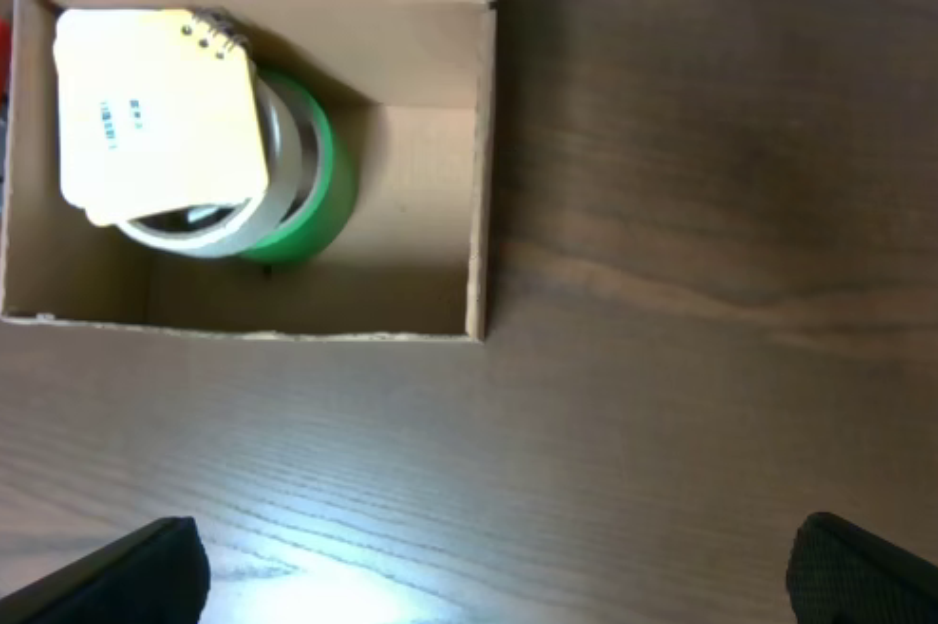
| lateral and vertical end effector move to the tape roll at pixel (219, 239) (millimetres; use signs: + is left and up) | 119, 0 |
| offset from gripper axis to the box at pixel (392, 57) (millimetres; use signs: + is left and up) | 49, 72 |
| the green roll at pixel (312, 226) left or right of hand | left |
